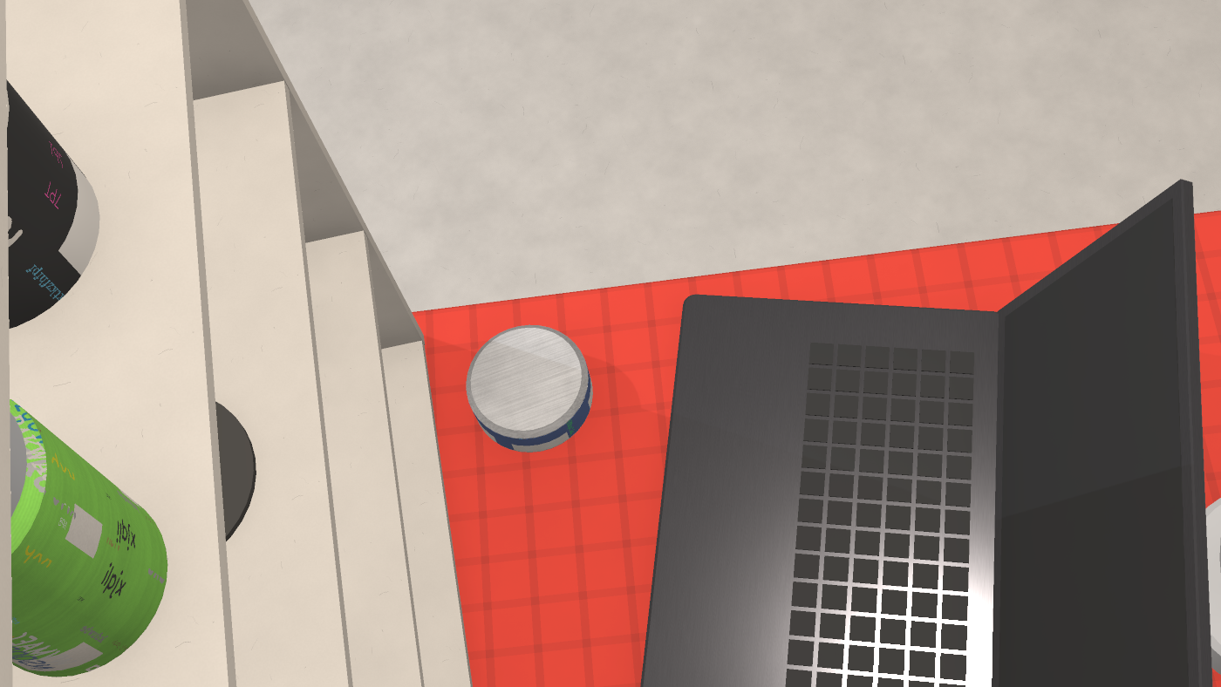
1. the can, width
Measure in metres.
0.083
